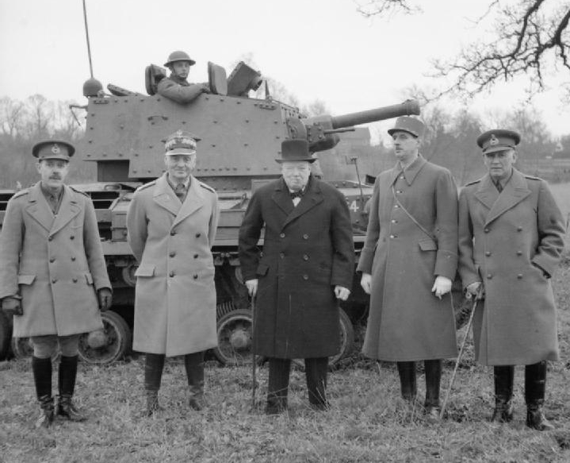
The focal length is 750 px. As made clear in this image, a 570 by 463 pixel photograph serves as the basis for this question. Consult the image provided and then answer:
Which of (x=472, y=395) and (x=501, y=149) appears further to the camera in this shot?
(x=472, y=395)

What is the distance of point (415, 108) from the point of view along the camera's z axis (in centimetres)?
801

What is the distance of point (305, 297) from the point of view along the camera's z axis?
16.4 ft

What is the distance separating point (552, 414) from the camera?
16.6 feet

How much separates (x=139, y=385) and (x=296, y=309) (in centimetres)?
202

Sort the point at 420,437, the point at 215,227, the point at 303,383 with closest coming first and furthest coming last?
the point at 420,437
the point at 215,227
the point at 303,383

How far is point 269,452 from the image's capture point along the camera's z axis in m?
4.39

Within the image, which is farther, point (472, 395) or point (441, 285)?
point (472, 395)

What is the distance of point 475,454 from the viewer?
4.24 metres

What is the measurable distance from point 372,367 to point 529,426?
7.92ft

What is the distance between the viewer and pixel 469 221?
15.9 ft

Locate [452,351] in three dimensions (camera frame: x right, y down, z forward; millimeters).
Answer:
(1094, 783, 4879)

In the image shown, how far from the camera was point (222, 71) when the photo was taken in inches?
313

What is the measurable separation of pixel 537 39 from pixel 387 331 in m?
11.8

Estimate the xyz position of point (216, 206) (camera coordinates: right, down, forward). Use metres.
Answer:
(-0.50, -0.18, 5.41)

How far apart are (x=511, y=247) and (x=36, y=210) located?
3.11 m

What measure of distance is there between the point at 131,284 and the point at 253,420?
2368 millimetres

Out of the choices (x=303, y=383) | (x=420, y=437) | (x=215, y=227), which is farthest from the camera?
(x=303, y=383)

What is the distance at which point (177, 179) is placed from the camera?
17.2 ft

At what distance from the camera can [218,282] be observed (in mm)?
7242

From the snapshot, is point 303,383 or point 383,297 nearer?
point 383,297

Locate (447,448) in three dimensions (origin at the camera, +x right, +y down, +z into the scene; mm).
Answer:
(940, 1252, 4312)

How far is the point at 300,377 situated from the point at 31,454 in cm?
271
